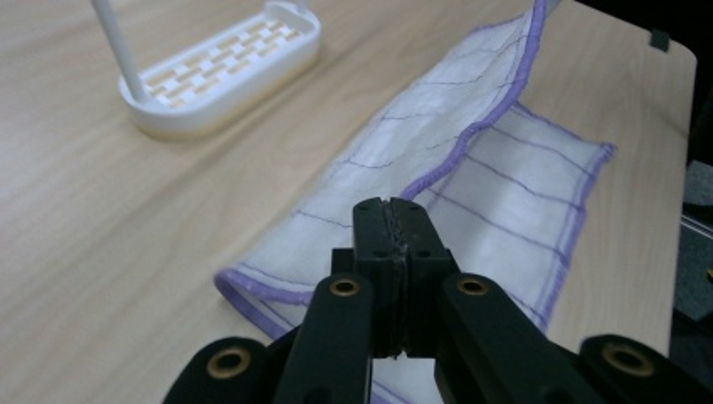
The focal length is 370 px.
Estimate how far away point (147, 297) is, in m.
0.182
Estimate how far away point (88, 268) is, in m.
0.185
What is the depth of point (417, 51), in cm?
34.3
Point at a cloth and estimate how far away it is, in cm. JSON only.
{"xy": [496, 147], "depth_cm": 28.2}
